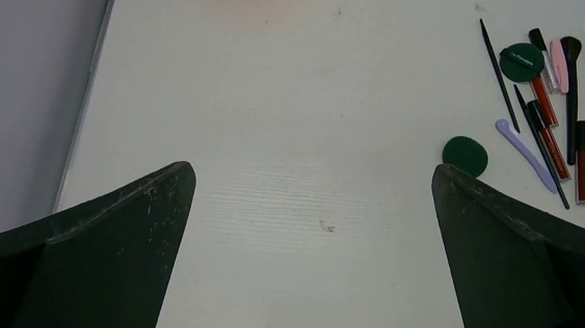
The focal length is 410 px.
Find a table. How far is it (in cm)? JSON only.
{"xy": [312, 55], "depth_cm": 50.3}
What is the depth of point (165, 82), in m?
0.479
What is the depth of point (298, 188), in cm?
44.9
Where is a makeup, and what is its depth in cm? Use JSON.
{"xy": [582, 164], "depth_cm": 47.1}
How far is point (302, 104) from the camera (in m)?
0.482
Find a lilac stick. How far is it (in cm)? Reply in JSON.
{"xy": [525, 154], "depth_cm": 47.6}
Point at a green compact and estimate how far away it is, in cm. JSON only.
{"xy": [464, 155], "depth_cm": 46.9}
